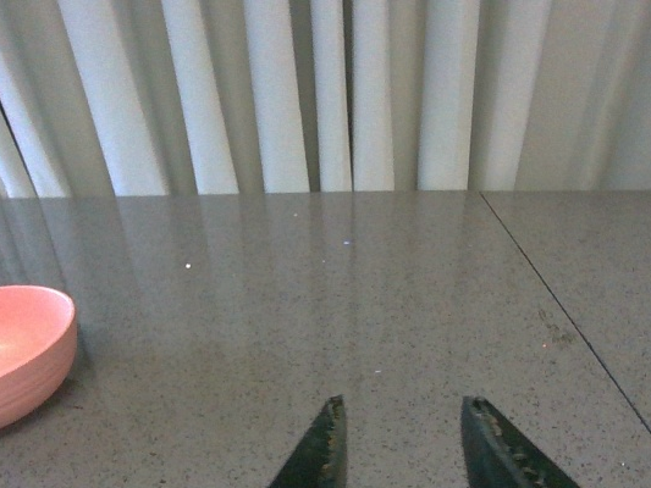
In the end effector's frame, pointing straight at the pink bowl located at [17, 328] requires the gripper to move down.
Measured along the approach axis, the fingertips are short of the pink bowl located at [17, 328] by 233 mm.
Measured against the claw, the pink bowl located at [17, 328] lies left.
